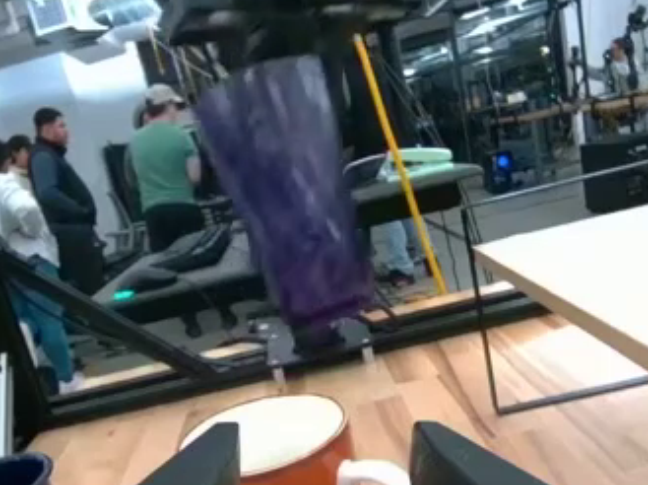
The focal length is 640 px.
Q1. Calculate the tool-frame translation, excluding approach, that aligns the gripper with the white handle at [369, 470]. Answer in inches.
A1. The gripper should go 1.2 inches right and 4.4 inches down.

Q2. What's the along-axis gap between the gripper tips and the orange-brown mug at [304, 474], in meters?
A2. I'd say 0.164 meters.

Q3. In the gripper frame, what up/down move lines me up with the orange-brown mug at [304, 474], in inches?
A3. It's 4.4 inches down in the gripper's frame.

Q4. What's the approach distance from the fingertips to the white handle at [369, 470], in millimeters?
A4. Around 166 millimeters to go.

